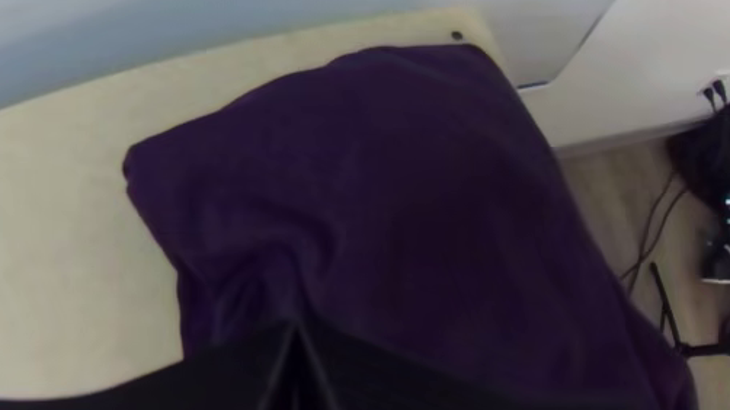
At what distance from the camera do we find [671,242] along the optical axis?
46.10 inches

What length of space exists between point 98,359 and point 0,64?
0.295m

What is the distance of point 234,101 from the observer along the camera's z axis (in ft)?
0.694

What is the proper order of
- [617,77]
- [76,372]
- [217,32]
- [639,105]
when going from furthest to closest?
[639,105]
[617,77]
[217,32]
[76,372]

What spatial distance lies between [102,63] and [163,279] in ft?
0.894

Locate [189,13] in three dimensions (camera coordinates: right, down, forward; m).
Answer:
(-0.137, -0.155, 0.363)

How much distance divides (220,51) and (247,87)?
0.028 meters

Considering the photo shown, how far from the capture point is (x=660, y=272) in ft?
3.753

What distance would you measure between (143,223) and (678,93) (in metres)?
1.085

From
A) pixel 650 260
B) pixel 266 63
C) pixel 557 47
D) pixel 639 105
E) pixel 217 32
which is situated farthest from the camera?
pixel 650 260

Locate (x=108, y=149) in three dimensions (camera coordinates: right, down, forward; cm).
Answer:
(-12.4, -2.8, 22.0)

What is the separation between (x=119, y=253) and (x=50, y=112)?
9.1cm

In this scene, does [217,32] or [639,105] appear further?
[639,105]

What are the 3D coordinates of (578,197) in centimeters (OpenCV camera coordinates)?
(53.1, -1.9, 116.2)

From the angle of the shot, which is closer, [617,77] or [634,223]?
[617,77]

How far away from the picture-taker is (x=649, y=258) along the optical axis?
3.770 feet

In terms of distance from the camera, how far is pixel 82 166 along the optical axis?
21.6 cm

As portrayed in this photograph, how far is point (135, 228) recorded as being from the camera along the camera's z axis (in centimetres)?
21.0

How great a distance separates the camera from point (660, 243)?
1.166 meters

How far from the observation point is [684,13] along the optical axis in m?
0.582

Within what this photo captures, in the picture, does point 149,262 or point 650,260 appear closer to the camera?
point 149,262

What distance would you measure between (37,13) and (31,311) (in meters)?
0.239

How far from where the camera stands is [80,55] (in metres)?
0.359
